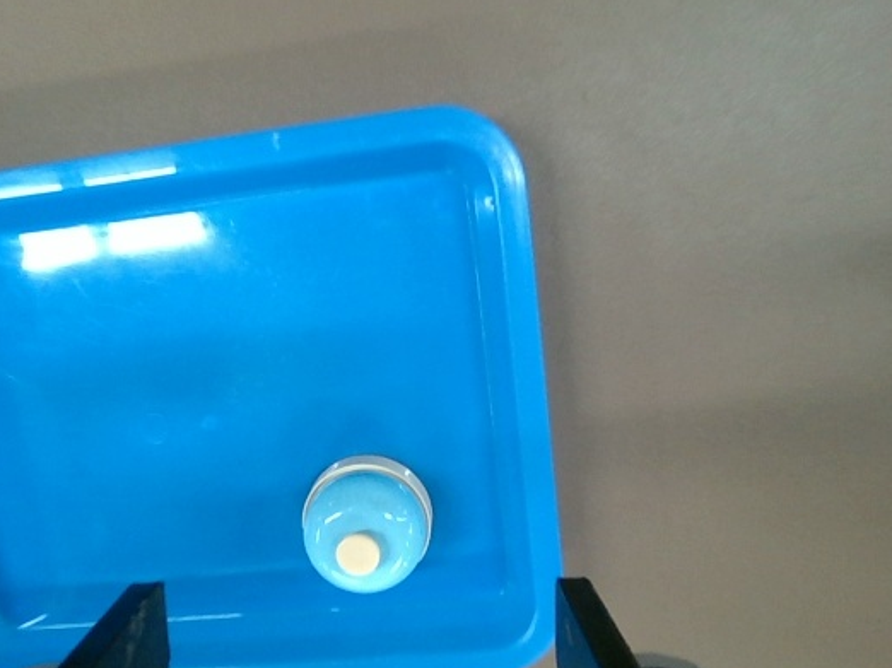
> The blue tray near (120, 356) sits on which side of the fingers, left or right?
Left.
> Distance from the jaw tips to the blue tray near (120, 356) along the approach axis?
Approximately 17.3 centimetres.
> How far do you have to raise or lower the gripper, in its own frame, to point straight at the blue tray near (120, 356)?
3.8 centimetres up.
